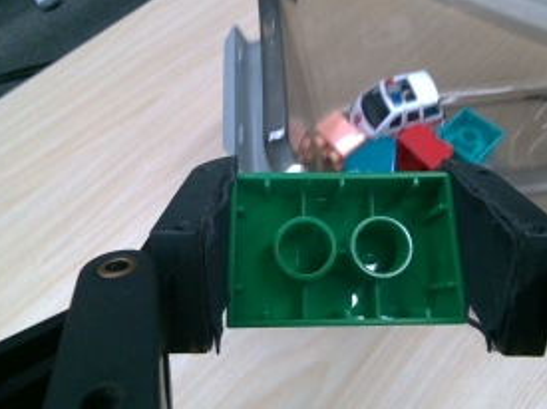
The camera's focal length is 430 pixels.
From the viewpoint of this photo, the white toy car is 283 millimetres away.
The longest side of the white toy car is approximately 61 millimetres.
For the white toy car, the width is 37 millimetres.
